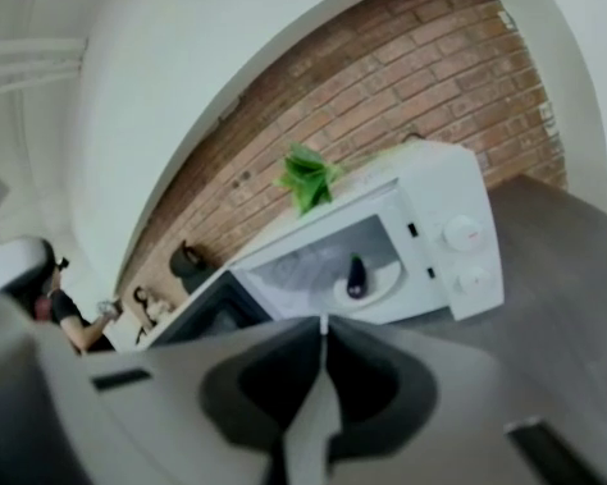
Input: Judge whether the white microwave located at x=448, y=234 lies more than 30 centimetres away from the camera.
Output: No
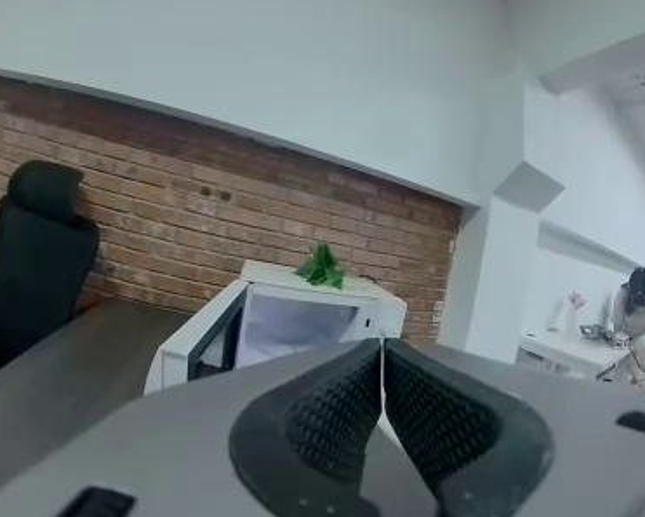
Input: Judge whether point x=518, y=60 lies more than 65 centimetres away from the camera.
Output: Yes
